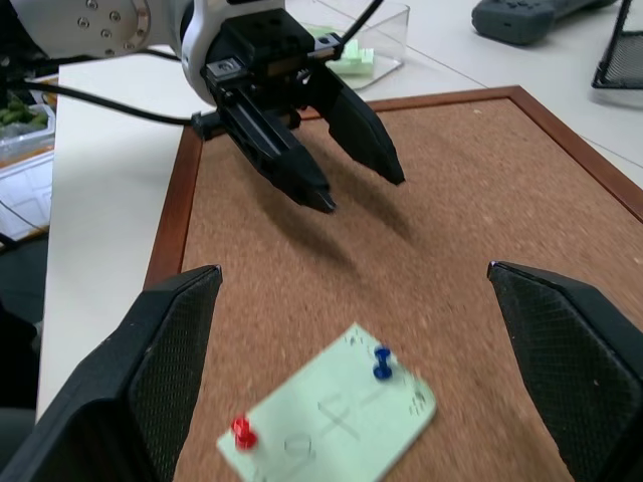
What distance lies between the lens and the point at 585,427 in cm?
6.7

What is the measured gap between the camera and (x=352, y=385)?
0.537 feet

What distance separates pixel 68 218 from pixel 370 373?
0.22 metres

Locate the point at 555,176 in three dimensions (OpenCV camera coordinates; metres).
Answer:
(0.155, -0.042, 0.256)

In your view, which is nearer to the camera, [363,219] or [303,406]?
[303,406]

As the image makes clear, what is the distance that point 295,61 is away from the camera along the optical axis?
0.646 ft

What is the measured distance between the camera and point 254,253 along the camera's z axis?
22.2 centimetres

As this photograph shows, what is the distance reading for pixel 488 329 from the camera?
7.05 inches

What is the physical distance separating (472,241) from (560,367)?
6.00 inches

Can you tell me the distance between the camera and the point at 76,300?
8.25 inches

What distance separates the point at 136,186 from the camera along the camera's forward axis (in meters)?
0.28

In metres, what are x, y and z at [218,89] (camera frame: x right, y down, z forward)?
(-0.047, -0.072, 0.188)

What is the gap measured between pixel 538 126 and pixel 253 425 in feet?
0.96

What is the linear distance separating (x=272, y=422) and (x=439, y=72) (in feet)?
1.19

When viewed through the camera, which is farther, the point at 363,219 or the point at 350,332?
the point at 363,219

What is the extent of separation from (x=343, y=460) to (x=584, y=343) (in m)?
0.10

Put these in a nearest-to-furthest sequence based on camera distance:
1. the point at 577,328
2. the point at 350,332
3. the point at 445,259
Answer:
the point at 577,328 → the point at 350,332 → the point at 445,259

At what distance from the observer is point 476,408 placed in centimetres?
15.4

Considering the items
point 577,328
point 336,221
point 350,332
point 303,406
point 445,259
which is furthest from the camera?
point 336,221

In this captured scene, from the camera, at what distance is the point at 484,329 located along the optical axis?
0.18m

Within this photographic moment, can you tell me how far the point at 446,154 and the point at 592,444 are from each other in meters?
0.24

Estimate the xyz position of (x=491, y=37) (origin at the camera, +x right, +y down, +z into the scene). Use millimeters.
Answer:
(203, -236, 455)

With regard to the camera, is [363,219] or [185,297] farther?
[363,219]
